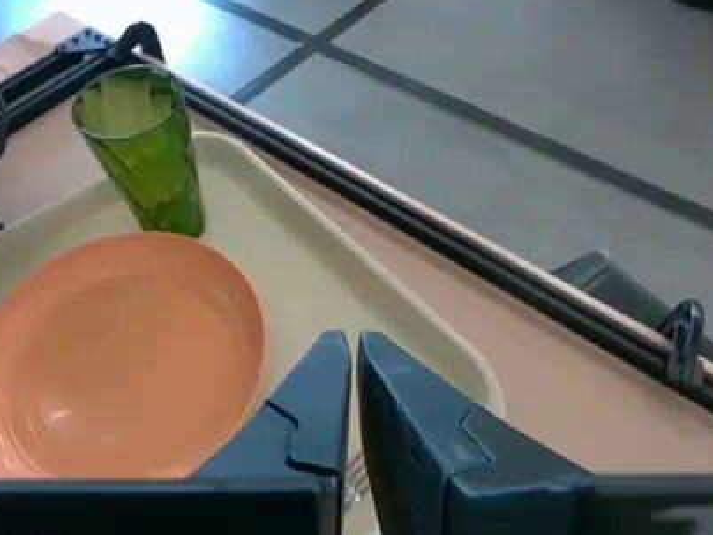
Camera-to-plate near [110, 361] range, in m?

0.47m.

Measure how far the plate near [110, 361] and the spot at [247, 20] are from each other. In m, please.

2.30m.

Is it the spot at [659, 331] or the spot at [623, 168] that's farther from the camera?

The spot at [623, 168].

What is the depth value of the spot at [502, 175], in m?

1.93m.

